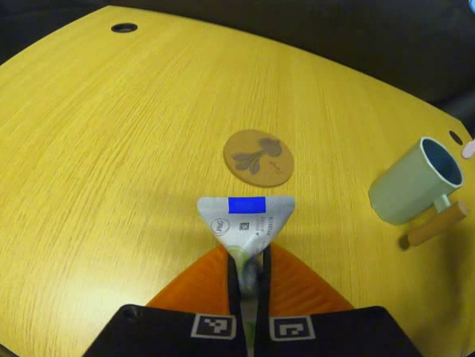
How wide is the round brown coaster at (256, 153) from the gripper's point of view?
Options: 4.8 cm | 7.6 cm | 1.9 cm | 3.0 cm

7.6 cm

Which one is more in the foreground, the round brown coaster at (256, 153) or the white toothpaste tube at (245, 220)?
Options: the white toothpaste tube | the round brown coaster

the white toothpaste tube

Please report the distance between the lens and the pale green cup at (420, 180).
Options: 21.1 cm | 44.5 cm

21.1 cm

